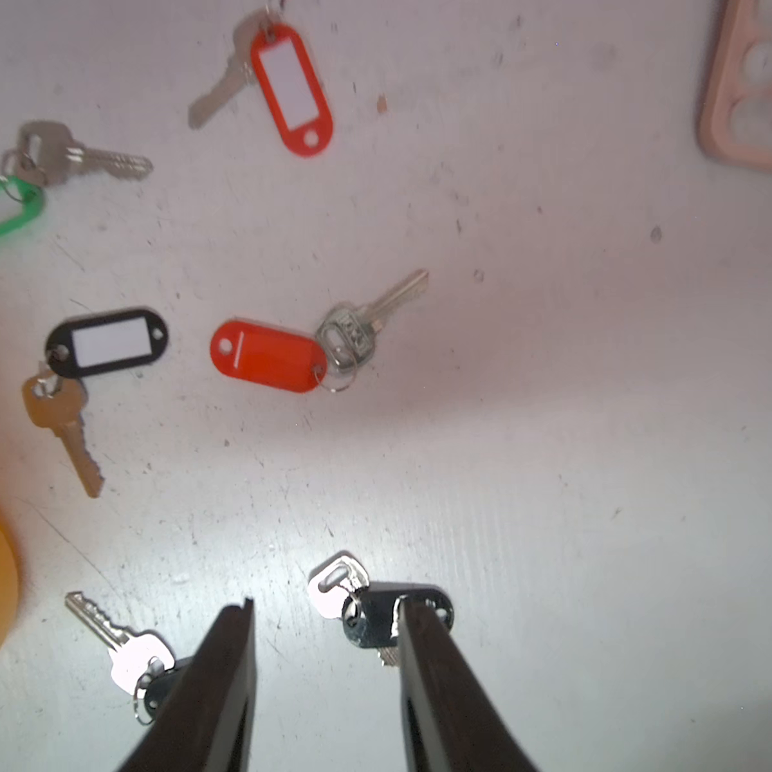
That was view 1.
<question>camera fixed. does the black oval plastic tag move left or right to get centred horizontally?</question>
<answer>Right.</answer>
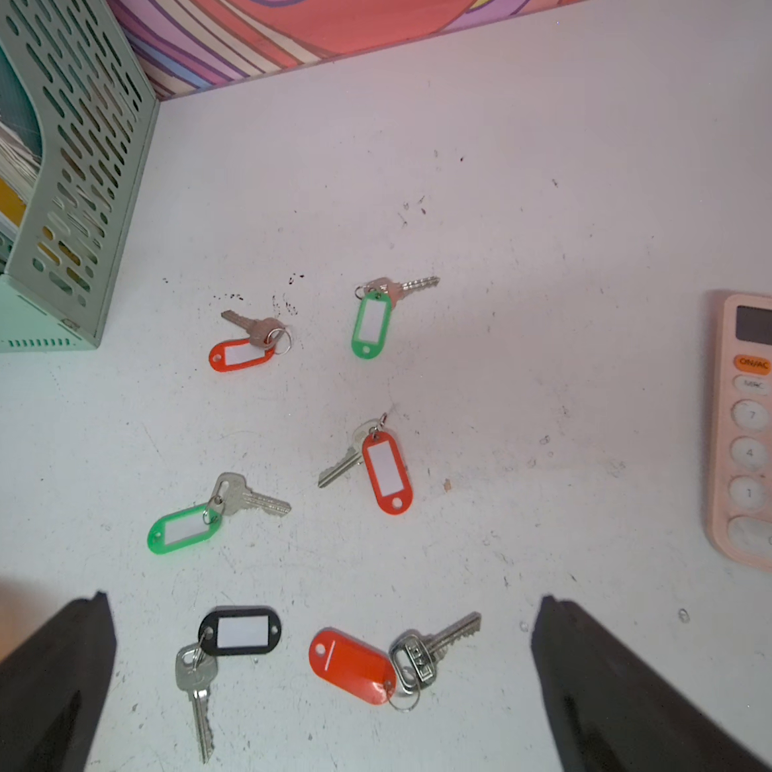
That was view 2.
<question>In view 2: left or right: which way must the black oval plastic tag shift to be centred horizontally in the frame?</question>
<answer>Right.</answer>
